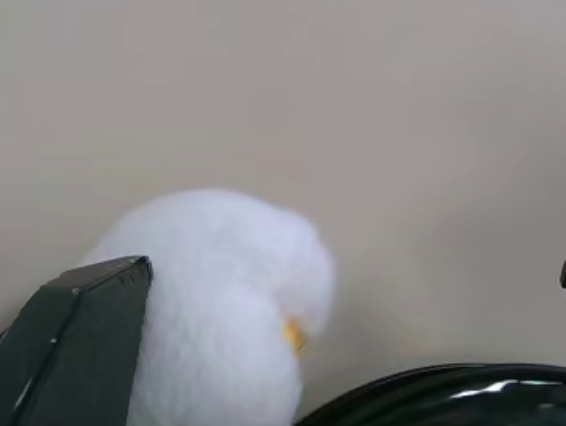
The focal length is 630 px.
Which one is deeper in the image, pixel (176, 229) or pixel (120, 287)?
pixel (176, 229)
Could you tell me how far apart pixel (133, 268) and pixel (216, 196) really are in cm? A rough figure will do.
4 centimeters
the depth at pixel (131, 330) in cm? A rough figure will do.
9 centimeters
What's the camera depth reading for pixel (291, 258) in cm? A rough figure will do.
12 centimeters
Measure how far pixel (291, 258) and pixel (131, 330) are from each other. I need it in cm. A rough figure will do.
4 centimeters
Pixel (296, 257) — depth in cm? A rough figure will do.
12 centimeters
Let me know the depth of pixel (133, 268). I need it in cm. A rough figure will do.
10 centimeters
